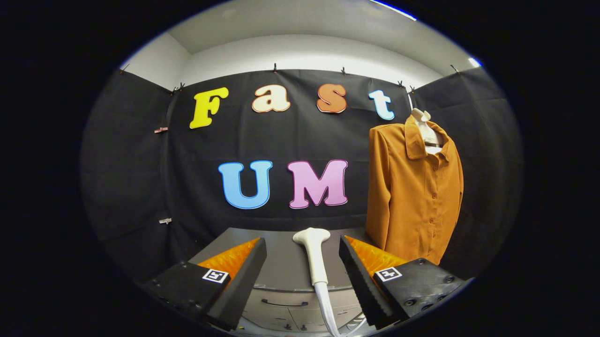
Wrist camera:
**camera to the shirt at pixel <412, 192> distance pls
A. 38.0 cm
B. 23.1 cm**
A. 38.0 cm

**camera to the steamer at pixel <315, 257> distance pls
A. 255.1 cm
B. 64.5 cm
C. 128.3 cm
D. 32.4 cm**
D. 32.4 cm

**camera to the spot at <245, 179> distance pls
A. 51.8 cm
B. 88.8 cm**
B. 88.8 cm

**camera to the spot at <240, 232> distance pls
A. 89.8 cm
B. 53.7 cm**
B. 53.7 cm

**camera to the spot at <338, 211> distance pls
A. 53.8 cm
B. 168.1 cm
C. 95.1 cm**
C. 95.1 cm

